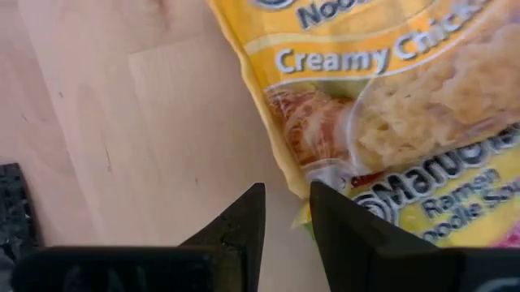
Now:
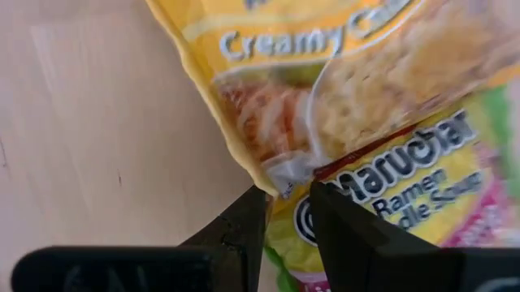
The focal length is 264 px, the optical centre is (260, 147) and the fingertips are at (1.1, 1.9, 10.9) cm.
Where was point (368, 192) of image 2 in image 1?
[417, 192]
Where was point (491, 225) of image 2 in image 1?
out of view
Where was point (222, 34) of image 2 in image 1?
[278, 50]
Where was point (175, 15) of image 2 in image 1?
[240, 33]
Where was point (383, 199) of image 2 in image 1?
[432, 198]
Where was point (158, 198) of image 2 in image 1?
[228, 198]
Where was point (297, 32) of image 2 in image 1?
[345, 51]
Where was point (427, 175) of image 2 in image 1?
[478, 175]
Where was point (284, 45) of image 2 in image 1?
[332, 62]
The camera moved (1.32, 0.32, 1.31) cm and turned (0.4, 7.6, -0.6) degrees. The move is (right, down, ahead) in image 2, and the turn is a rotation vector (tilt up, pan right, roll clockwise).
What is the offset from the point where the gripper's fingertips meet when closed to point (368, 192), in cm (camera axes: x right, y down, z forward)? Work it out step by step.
In image 1: (417, 192)
Lens distortion: small
Corrected for the turn = (417, 192) rotated by (-0.4, -7.6, 0.6) degrees = (373, 192)
Parallax in x = 373 − 368 = 5 px, too small to triangulate
Estimated depth ≈ 10.6 cm
Right of the camera = (x − centre x) × depth ÷ focal length = (368 − 260) × 10.6 ÷ 264 = 4.3 cm
Down from the camera = (y − centre y) × depth ÷ focal length = (192 − 147) × 10.6 ÷ 264 = 1.8 cm
From the fingertips = (right, down, depth) − fingertips = (4.3, 1.8, 10.6) − (1.1, 1.9, 10.9) = (3.2, -0.1, -0.3) cm
Between the fingers? maybe
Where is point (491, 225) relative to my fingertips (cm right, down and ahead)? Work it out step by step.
In image 1: out of view, so can't triangulate
Estimated depth ≈ 11.9 cm
Right of the camera ≈ 10.6 cm
Down from the camera ≈ 3.6 cm
From the fingertips = (right, down, depth) − fingertips = (10.6, 3.6, 11.9) − (1.1, 1.9, 10.9) = (9.5, 1.7, 1.0) cm
Between the fingers? no
